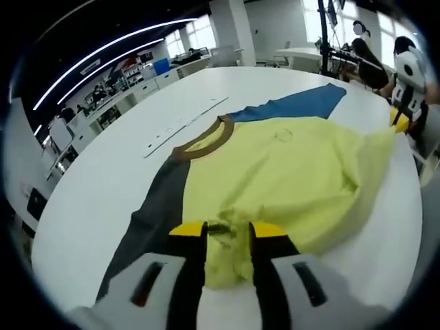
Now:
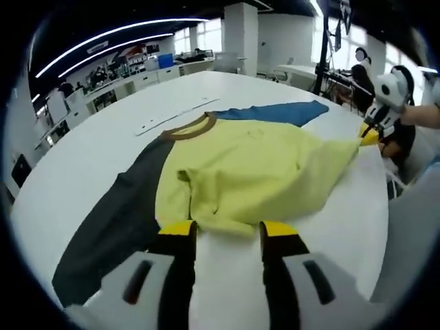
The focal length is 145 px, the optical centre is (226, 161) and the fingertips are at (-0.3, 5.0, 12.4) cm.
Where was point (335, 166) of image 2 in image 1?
[379, 163]
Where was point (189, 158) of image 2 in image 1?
[213, 181]
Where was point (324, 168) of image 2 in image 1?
[370, 168]
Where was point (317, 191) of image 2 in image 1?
[367, 198]
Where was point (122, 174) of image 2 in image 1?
[136, 213]
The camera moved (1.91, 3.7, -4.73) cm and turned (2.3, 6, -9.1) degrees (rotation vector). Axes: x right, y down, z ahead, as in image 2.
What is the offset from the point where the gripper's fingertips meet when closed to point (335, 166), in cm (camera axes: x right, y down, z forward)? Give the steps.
Match in image 1: (379, 163)
Lens distortion: too large to triangulate
Depth by eye ≈ 19.3 cm
Right of the camera ≈ 18.3 cm
Down from the camera ≈ 0.8 cm
From the fingertips = (right, down, depth) - fingertips = (18.3, 0.8, 19.3) - (-0.3, 5.0, 12.4) = (18.6, -4.2, 6.9) cm
Between the fingers? no
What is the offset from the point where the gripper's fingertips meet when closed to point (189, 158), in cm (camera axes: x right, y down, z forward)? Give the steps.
Match in image 1: (213, 181)
Lens distortion: small
With the camera's turn undone = (213, 181) rotated by (-2.3, -6, 9.1) degrees = (194, 184)
Parallax in y = 184 - 158 = 26 px
Pixels from centre = 184 - 161 = 23 px
Depth = (focal length × move down - pixels from centre × move ahead) / parallax = (145 × 3.7 - 23 × (-4.73)) / 26 = (536.5 - (-108.79)) / 26 = 645.29 / 26 = 24.8 cm
Right of the camera = (x - centre x) × depth / focal length = (189 - 226) × 24.8 / 145 = -6.3 cm
Down from the camera = (y - centre y) × depth / focal length = (158 - 161) × 24.8 / 145 = -0.5 cm
From the fingertips = (right, down, depth) - fingertips = (-6.3, -0.5, 24.8) - (-0.3, 5.0, 12.4) = (-6.0, -5.5, 12.4) cm
Between the fingers? no
